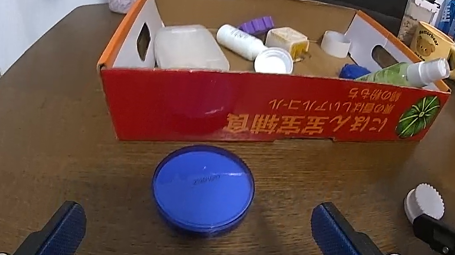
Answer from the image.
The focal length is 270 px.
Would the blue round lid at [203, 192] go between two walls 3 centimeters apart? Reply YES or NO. NO
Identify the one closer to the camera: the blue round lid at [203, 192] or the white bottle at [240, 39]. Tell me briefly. The blue round lid, by the look of it.
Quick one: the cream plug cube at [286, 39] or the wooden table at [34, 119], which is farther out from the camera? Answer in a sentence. The cream plug cube is more distant.
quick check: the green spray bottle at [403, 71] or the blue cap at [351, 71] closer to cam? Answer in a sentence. The green spray bottle is nearer the lens.
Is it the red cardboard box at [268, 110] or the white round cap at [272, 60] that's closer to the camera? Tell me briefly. Closer: the red cardboard box
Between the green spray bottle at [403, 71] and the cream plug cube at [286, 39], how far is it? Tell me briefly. Just about 15.3 centimeters.
